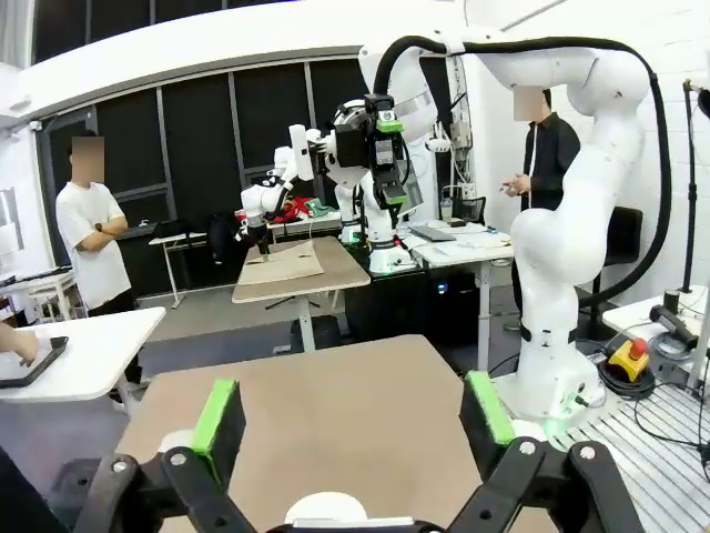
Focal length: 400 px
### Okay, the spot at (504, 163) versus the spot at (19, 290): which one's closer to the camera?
spot at (19, 290)

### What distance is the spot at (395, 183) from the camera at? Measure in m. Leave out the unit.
0.48

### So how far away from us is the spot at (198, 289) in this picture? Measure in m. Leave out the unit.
4.58

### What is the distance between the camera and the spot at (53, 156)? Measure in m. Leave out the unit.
4.02

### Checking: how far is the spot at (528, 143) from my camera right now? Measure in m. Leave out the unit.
2.22

